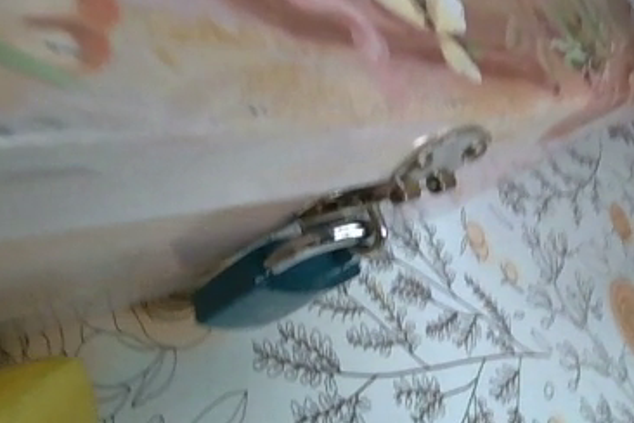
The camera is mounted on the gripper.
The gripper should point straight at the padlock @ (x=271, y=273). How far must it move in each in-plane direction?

Left: 2.4 cm / up: 0.1 cm

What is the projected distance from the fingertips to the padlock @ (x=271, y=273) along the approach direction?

About 2.3 cm

